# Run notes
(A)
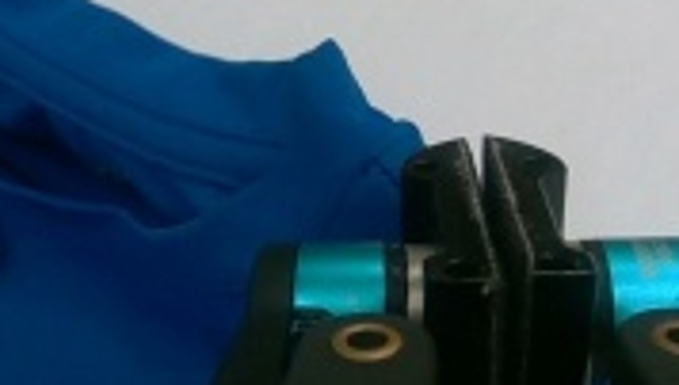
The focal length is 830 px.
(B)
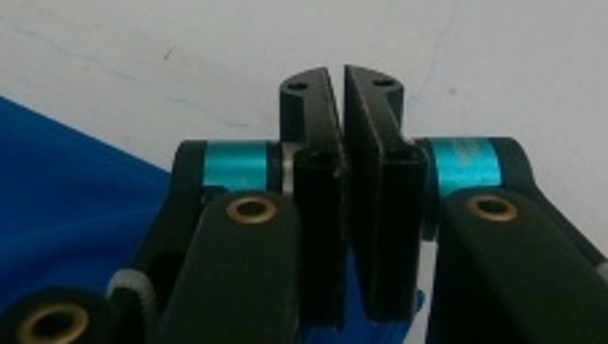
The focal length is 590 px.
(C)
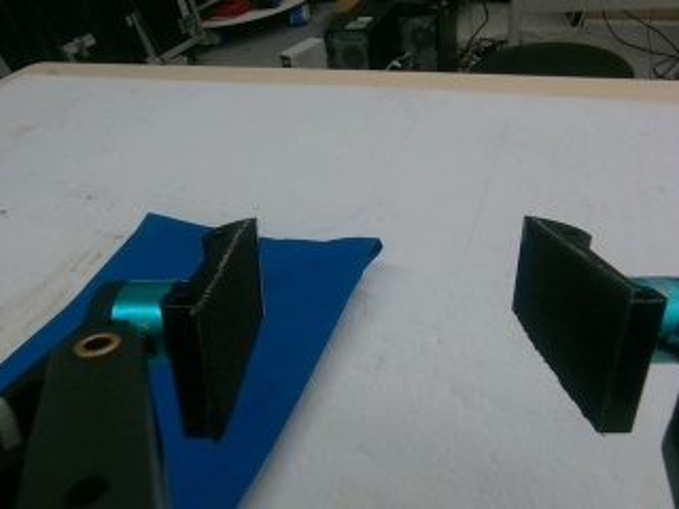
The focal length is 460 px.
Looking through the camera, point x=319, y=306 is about 0.235 metres away.
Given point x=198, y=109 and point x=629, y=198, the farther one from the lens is point x=198, y=109.
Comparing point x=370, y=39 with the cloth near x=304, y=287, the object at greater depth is point x=370, y=39.
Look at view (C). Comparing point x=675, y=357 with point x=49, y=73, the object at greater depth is point x=49, y=73.
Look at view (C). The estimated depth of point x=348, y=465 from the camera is 0.186 metres.
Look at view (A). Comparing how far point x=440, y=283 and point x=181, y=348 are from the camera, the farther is point x=181, y=348.
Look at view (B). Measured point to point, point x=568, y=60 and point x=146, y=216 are 0.128 metres apart.
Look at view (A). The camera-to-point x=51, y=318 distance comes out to 0.202 metres.
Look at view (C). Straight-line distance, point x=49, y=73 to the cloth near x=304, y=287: 0.620 metres.
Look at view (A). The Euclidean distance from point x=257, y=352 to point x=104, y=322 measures 0.127 metres.
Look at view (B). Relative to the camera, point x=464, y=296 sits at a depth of 0.072 metres.
